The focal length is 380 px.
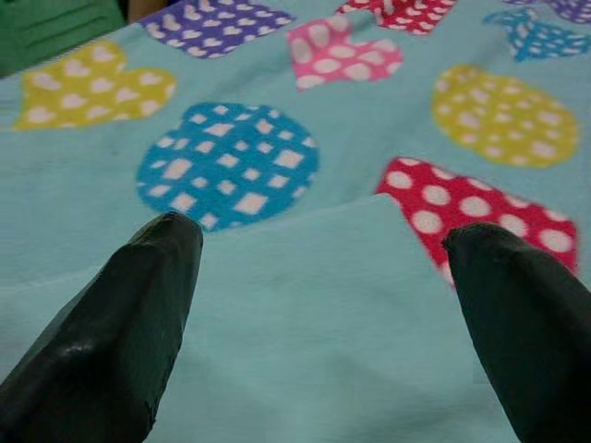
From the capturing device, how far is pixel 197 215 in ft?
0.808

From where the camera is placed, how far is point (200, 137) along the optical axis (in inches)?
11.67

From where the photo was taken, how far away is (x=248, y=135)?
0.302 meters

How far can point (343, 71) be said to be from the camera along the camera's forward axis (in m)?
0.374

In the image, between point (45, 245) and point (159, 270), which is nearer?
point (159, 270)

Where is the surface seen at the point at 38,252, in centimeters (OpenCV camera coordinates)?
(-15.2, 2.0, 22.2)

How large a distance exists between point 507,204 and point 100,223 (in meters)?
0.281

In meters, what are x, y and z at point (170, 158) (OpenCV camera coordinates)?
(-0.094, -0.045, 0.281)

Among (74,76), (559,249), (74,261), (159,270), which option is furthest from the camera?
(74,76)

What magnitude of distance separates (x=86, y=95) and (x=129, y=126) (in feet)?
0.209

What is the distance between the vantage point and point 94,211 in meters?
0.244

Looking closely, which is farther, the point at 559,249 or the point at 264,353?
the point at 559,249

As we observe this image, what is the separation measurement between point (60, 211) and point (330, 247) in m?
0.175

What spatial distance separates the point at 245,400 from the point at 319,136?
0.676ft

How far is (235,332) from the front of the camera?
19.3 cm

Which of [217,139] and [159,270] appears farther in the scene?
[217,139]

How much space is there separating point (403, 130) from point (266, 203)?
0.142 m

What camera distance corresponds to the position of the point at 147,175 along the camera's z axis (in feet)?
0.882

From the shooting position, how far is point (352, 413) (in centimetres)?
17.2

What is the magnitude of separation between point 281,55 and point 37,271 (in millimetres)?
290

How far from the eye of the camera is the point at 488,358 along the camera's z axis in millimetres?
83

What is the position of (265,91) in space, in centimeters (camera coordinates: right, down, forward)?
(-2.8, -11.6, 34.3)

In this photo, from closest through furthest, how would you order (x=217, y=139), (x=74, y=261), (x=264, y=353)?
(x=264, y=353) → (x=74, y=261) → (x=217, y=139)
